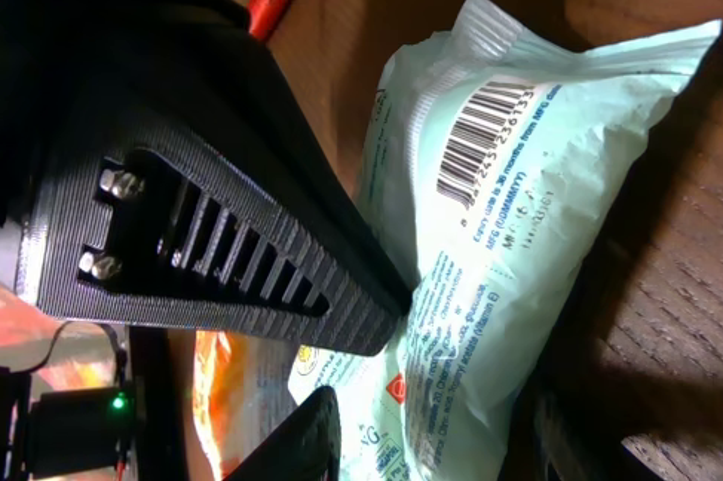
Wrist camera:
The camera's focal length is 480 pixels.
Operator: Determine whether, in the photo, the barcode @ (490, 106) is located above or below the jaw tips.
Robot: above
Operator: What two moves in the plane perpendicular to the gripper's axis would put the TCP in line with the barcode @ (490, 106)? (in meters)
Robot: right 0.011 m, up 0.058 m
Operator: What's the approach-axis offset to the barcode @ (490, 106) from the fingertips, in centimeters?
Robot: 1.6 cm
